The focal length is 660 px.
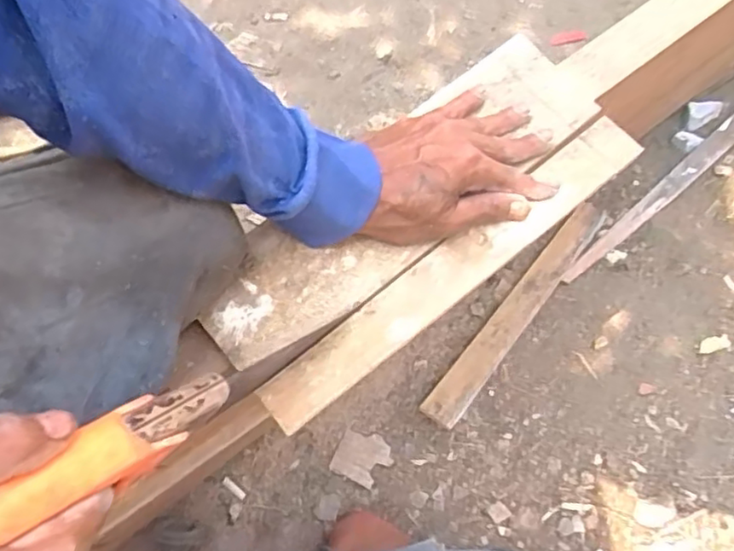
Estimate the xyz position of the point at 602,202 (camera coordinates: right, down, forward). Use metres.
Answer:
(0.298, -0.092, 0.833)

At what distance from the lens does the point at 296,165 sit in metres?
0.403

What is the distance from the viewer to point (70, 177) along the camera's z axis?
375mm

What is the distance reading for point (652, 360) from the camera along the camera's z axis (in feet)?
2.517

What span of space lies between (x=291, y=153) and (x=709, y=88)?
2.307 feet

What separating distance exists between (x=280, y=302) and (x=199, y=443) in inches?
7.12

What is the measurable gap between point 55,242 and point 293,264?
0.163m

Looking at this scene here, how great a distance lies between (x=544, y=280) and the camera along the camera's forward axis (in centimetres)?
76.9

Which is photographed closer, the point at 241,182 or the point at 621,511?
the point at 241,182

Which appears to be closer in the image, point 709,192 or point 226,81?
point 226,81

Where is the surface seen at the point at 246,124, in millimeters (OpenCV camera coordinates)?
(-67, -84, 365)

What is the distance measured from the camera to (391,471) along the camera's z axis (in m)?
0.716

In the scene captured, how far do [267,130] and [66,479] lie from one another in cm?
21.1

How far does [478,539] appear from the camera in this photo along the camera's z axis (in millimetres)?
688

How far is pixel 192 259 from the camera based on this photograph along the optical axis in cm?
40.2

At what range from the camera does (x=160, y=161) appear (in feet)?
1.122

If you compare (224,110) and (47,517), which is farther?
(224,110)

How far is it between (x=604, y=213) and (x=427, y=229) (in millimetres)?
446

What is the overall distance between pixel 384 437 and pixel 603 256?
34.7cm

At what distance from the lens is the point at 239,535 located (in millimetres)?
700

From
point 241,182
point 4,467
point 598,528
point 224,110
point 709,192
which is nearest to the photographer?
point 4,467

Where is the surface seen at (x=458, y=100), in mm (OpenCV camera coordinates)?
(71, -137, 513)

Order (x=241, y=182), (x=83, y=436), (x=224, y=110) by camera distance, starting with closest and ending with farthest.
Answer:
(x=83, y=436) → (x=224, y=110) → (x=241, y=182)
